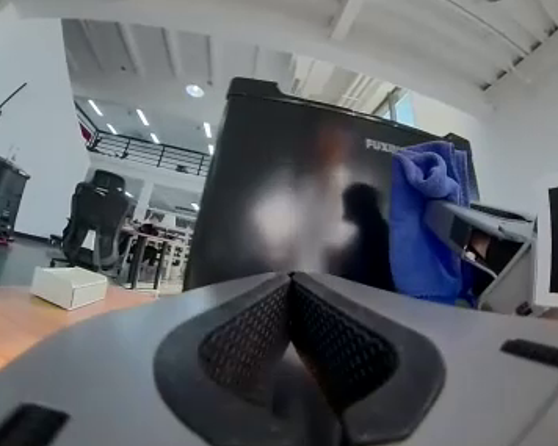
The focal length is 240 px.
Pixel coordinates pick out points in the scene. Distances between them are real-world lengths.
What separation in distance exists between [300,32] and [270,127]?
1888mm

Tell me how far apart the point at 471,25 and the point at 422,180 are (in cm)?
243.5

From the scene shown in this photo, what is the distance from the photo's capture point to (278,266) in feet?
0.807

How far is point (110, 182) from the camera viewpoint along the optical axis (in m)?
1.836

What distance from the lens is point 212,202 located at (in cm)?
24.4

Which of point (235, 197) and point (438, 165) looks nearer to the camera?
point (438, 165)

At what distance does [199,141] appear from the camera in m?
5.926

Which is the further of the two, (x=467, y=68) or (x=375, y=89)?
(x=375, y=89)

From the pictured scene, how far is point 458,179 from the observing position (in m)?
0.184

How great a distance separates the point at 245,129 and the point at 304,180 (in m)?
0.094

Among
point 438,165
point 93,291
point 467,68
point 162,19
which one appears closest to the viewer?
point 438,165

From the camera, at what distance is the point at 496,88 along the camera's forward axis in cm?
173.9

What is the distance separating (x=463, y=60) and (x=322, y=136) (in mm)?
2660

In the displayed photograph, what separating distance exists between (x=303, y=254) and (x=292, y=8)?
2155mm

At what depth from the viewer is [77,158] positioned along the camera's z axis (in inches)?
168.52

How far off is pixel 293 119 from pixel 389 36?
2218 mm

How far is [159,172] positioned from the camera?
5.592 meters

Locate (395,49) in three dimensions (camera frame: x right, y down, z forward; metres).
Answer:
(1.112, -1.563, 1.639)

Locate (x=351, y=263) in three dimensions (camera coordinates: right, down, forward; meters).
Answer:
(0.079, 0.046, 0.258)

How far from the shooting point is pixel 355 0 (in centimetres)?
110.8

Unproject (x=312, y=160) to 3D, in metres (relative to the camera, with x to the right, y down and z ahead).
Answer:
(0.040, -0.073, 0.267)

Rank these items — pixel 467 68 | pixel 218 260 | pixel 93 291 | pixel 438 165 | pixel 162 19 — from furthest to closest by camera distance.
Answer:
1. pixel 467 68
2. pixel 162 19
3. pixel 93 291
4. pixel 218 260
5. pixel 438 165

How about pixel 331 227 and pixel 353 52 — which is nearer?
pixel 331 227
